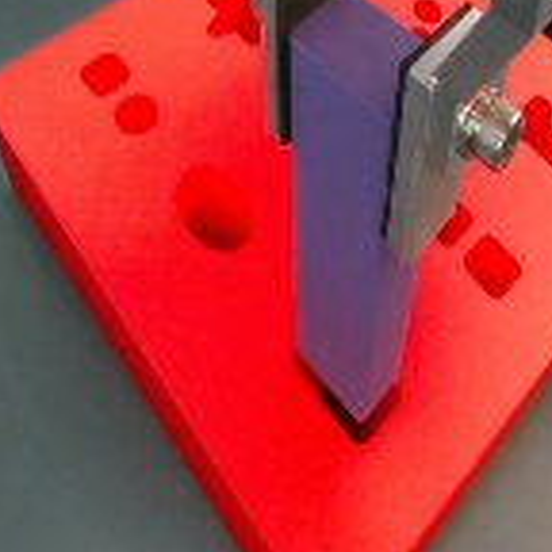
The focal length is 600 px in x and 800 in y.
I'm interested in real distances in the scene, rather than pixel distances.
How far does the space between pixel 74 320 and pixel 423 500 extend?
165mm

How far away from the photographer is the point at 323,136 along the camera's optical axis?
143 mm

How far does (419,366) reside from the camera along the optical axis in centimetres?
21.1

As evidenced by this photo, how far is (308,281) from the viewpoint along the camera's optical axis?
0.182 metres

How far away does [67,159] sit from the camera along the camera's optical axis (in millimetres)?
251

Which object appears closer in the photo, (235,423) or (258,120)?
(235,423)

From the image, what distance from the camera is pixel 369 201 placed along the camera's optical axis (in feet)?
0.461

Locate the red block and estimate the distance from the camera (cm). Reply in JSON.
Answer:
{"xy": [185, 327], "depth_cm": 21.7}

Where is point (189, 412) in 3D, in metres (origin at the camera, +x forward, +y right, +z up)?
(0.202, -0.028, -0.034)

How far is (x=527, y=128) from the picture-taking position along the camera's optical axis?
28.2cm

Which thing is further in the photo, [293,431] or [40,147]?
[40,147]

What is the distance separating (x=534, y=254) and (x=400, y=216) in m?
0.129

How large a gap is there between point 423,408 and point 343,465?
0.107ft

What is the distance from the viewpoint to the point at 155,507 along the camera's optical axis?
0.776ft

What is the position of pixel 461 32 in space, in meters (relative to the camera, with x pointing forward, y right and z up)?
(0.114, 0.036, 0.035)

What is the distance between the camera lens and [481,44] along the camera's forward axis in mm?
111

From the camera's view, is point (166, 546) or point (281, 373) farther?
point (166, 546)

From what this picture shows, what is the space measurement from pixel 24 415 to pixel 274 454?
0.385 ft
